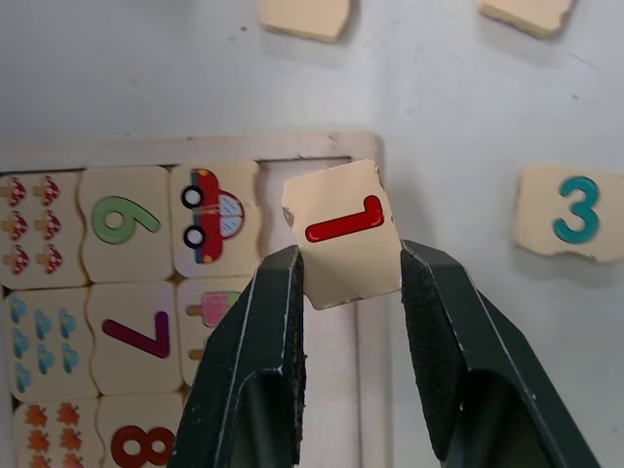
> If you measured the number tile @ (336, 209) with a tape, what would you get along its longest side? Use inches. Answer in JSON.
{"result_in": 1.3}
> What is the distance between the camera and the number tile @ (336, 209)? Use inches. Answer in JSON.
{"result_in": 3.9}
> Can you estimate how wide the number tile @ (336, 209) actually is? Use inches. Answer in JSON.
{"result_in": 1.0}
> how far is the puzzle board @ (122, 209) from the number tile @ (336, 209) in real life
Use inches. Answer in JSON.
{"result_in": 2.8}
